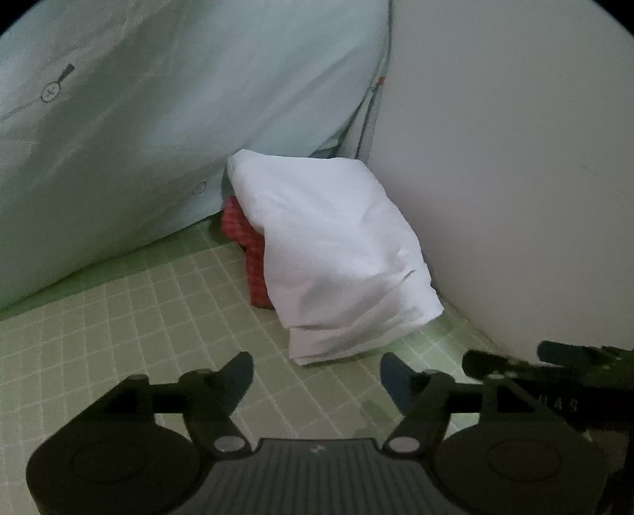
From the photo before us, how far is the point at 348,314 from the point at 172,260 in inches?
10.63

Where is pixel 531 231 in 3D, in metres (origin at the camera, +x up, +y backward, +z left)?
(0.063, -0.296, -0.262)

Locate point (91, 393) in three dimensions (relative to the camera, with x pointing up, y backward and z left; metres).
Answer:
(-0.115, -0.220, 0.238)

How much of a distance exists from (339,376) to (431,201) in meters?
0.280

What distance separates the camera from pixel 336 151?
476 mm

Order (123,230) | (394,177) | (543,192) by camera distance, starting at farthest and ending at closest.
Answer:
(394,177) → (123,230) → (543,192)

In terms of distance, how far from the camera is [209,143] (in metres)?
0.329

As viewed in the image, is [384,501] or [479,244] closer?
[384,501]

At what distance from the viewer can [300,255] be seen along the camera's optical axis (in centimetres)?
32.0

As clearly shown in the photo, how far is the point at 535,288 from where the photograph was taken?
310mm

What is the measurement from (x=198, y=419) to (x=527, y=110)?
0.409 meters

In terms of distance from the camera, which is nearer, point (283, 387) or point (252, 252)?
point (283, 387)

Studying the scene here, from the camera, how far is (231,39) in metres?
0.244

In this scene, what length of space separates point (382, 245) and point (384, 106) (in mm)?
242

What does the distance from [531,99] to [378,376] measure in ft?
1.247

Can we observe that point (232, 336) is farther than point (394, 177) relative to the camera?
No

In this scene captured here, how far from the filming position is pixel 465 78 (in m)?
0.289

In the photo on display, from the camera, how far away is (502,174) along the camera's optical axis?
1.004 feet

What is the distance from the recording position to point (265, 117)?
1.144 feet

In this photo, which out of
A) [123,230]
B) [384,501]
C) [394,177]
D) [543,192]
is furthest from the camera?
[394,177]

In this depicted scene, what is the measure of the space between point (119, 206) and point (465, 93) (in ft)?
1.574

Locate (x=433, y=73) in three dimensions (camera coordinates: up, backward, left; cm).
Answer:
(30.0, -32.2, -16.1)

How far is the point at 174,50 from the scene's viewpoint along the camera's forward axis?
0.708 feet
